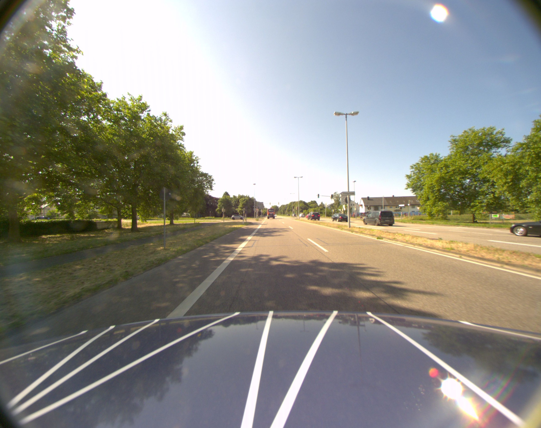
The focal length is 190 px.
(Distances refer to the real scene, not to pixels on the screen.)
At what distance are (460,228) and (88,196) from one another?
119 ft

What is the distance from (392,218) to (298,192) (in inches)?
1053

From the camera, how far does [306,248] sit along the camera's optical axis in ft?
29.6

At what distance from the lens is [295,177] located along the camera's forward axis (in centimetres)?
4603

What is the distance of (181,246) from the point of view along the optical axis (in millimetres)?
10611

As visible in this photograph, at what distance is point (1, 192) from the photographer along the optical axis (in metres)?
8.48

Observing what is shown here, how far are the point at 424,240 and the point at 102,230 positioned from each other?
3737cm

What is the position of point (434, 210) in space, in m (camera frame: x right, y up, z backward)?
(29.22, 1.07, -33.97)

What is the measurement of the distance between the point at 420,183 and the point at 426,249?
4271 cm

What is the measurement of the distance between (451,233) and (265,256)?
15.1 metres

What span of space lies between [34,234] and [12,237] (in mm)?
1718

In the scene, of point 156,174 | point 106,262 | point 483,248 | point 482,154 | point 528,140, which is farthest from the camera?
point 482,154

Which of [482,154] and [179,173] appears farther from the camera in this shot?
[482,154]

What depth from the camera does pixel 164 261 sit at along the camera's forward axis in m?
7.13

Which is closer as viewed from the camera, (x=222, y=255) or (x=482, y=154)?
(x=222, y=255)

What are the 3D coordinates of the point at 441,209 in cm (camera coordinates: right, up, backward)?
(2926, 119, -3281)

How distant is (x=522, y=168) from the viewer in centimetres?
2224

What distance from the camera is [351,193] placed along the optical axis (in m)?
16.5

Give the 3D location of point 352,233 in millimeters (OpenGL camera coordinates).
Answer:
(5907, -1270, -13950)

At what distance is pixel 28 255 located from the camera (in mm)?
9607

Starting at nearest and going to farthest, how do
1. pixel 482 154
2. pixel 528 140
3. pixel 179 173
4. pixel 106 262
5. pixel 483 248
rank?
pixel 106 262, pixel 483 248, pixel 179 173, pixel 528 140, pixel 482 154

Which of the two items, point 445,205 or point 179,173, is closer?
point 179,173

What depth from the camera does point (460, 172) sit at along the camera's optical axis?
31.9 m
